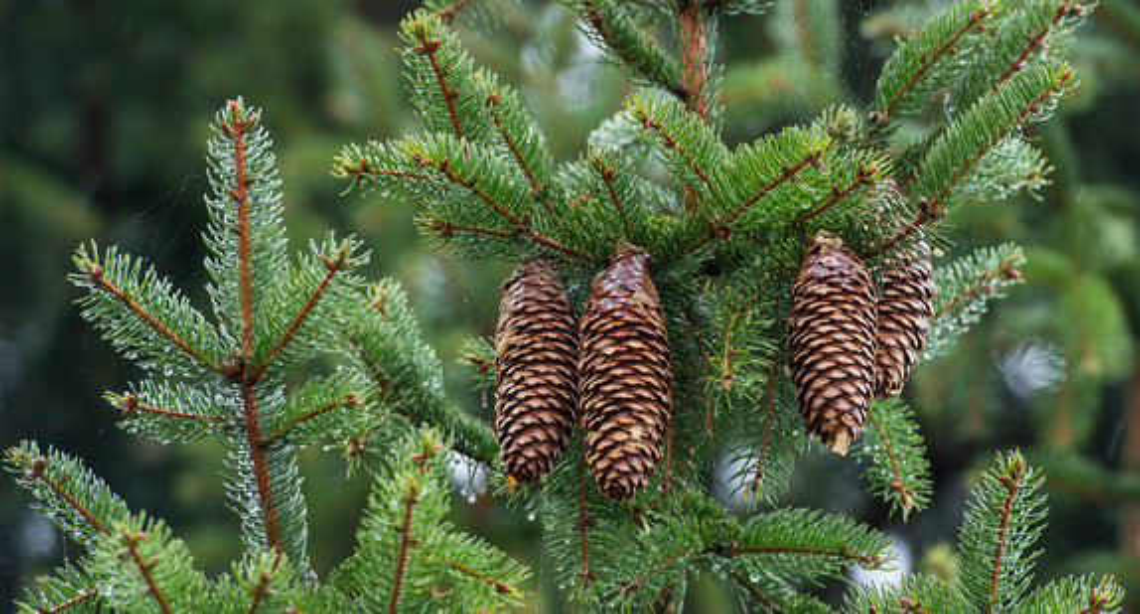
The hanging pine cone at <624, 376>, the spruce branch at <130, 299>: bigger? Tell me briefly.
Looks like the hanging pine cone.

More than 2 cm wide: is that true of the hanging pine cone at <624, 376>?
yes

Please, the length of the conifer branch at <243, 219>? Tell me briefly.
Probably 12.2 cm.

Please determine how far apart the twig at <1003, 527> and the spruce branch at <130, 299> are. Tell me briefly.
About 42.7 cm.

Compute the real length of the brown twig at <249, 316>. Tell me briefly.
Looks like 21.4 cm.

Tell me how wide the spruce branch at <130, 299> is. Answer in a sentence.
It measures about 3.2 cm.

